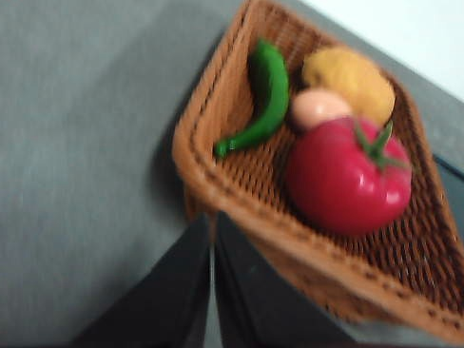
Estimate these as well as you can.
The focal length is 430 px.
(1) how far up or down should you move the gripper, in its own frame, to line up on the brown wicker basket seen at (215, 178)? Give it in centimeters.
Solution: 2.9 cm down
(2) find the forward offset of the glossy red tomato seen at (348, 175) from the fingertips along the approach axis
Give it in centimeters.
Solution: 13.2 cm
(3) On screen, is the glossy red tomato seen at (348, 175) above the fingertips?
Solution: yes
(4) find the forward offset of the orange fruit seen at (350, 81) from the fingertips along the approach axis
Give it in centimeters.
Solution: 27.2 cm
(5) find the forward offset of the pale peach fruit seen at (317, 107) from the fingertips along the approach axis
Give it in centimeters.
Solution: 23.5 cm
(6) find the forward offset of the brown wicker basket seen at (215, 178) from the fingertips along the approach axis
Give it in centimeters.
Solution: 8.2 cm
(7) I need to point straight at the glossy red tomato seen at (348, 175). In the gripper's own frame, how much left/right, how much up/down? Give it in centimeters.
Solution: 8.2 cm to the right, 5.3 cm down
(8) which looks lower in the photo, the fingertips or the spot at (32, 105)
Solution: the fingertips
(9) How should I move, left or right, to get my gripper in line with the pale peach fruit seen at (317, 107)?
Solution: right
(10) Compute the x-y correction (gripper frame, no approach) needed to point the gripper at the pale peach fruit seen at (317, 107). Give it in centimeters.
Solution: 8.6 cm to the right, 4.4 cm down
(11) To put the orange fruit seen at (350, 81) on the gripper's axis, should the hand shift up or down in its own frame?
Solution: down
